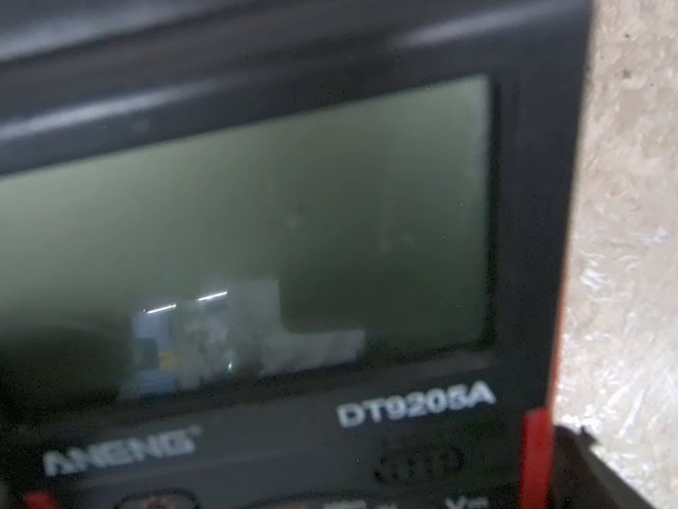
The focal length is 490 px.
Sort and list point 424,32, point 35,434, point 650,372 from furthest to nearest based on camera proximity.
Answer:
1. point 650,372
2. point 35,434
3. point 424,32

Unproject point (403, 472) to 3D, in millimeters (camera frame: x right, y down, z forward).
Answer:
(9, 29, 77)

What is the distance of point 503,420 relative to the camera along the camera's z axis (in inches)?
2.87

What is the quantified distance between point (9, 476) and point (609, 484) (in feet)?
0.301

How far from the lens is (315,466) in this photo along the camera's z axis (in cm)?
7.4

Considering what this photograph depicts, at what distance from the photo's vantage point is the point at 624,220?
164 mm

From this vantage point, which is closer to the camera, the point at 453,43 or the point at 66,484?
the point at 453,43

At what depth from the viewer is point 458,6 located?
0.135 ft

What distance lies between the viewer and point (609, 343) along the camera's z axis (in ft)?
0.549

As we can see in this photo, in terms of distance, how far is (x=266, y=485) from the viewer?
76mm

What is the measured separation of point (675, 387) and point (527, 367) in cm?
13.1

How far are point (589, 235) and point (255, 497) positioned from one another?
0.134 meters

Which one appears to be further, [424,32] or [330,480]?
[330,480]

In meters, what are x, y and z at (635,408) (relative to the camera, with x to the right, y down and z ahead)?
(0.093, 0.044, 0.169)

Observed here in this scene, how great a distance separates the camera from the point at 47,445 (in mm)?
67

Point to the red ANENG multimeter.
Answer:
[162, 226]

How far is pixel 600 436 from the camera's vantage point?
0.557 feet

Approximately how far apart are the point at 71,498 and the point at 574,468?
83mm
